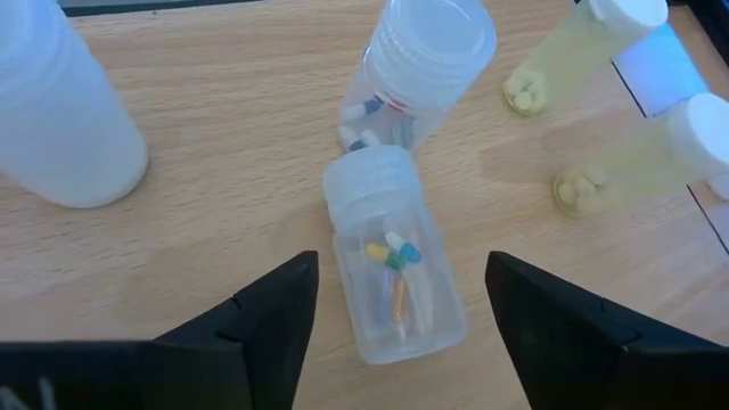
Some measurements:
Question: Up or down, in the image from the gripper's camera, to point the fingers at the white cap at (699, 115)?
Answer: up

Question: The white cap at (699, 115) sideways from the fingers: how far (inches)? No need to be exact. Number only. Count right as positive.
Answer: +4

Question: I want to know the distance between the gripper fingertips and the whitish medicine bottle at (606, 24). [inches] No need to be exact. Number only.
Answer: 5

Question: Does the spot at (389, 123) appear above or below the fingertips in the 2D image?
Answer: above

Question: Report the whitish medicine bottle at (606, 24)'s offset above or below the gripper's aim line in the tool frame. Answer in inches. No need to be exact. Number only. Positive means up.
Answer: +3

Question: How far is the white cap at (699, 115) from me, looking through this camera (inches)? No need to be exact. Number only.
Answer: 4

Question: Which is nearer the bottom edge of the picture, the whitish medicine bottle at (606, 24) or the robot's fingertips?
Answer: the robot's fingertips

